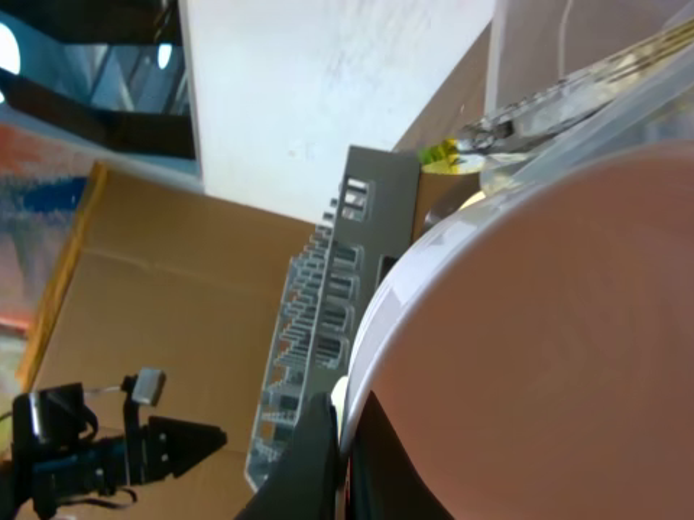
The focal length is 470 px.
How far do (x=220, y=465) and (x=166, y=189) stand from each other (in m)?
0.691

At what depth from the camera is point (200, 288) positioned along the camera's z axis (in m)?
1.160

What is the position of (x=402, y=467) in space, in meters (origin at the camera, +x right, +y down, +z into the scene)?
(0.008, 0.028, 0.064)

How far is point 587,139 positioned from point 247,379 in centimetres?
108.5

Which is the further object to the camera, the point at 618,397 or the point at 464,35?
the point at 464,35

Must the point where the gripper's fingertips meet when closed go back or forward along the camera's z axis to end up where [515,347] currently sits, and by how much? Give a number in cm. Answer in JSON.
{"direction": "forward", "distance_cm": 2.4}

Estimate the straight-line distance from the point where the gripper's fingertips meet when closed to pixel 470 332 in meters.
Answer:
0.042

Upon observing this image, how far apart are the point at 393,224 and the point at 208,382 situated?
0.723 m

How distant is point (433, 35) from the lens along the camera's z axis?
564mm

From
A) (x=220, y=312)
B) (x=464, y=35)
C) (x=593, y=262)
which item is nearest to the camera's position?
(x=593, y=262)

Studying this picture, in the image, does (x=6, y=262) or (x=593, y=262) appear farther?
(x=6, y=262)

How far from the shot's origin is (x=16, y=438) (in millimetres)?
505

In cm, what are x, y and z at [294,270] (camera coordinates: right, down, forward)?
(-11.9, 2.4, 104.7)

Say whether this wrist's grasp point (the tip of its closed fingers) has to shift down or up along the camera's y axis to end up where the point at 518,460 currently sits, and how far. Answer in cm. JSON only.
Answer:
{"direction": "down", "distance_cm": 1.9}

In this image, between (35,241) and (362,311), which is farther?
(35,241)

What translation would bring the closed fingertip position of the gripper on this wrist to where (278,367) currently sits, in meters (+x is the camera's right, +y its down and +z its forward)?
(-0.143, 0.193, 0.895)

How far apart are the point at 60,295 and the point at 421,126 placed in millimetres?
933

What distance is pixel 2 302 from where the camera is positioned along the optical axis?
41.84 inches

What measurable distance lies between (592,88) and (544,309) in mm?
79

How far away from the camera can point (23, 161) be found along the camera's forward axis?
3.739 feet

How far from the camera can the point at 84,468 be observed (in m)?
0.511

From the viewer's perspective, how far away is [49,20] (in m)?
0.971

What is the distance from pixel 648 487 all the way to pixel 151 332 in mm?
1137

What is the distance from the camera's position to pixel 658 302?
119 mm

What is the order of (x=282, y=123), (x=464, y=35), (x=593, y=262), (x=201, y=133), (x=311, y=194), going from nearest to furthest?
(x=593, y=262), (x=464, y=35), (x=282, y=123), (x=201, y=133), (x=311, y=194)

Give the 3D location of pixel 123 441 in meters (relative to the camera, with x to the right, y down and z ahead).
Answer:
(-0.255, 0.207, 0.525)

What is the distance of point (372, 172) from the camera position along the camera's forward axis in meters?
0.629
